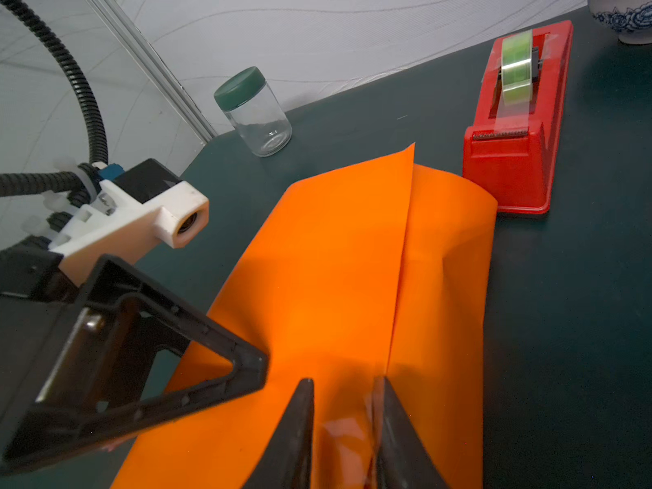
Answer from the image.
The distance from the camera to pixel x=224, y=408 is 12.7 cm.
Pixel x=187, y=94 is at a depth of 67.3 cm.
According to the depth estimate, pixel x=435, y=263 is 13.0 cm from the camera.
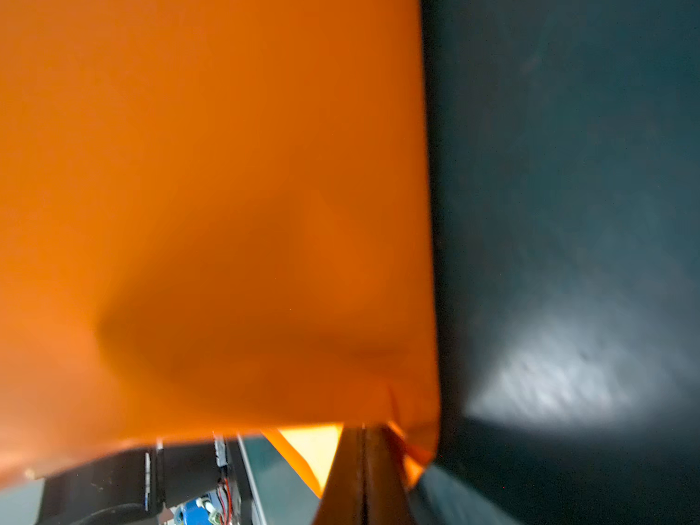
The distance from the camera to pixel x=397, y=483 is 6.7 cm.
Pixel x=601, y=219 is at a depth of 4.4 cm.
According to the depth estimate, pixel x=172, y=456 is 32.4 cm from the camera.
